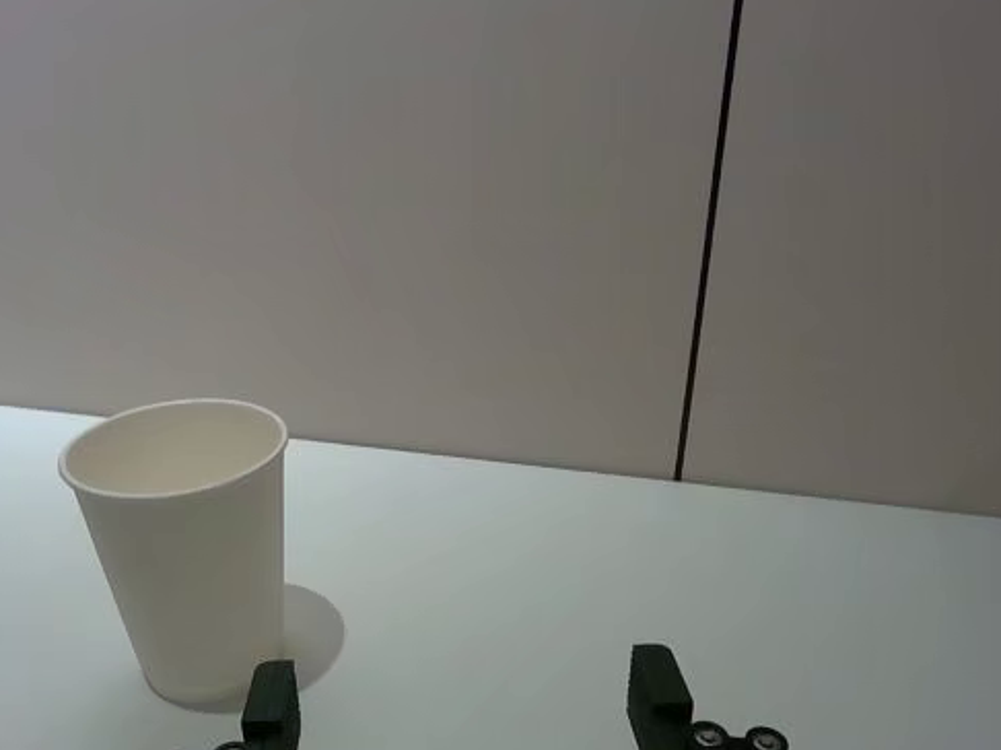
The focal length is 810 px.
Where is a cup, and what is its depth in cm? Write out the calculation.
Position in the image: (194, 536)
Edges: (109, 581), (280, 510)
Span in the image = sqrt((280 - 109)**2 + (581 - 510)**2) = 185 px
True span ~ 7.1 cm
Depth = focal length * true span / span in the image = 810 * 7.1 / 185 = 31.1 cm
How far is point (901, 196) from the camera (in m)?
0.400
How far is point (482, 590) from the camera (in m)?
0.412
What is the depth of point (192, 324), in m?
0.550
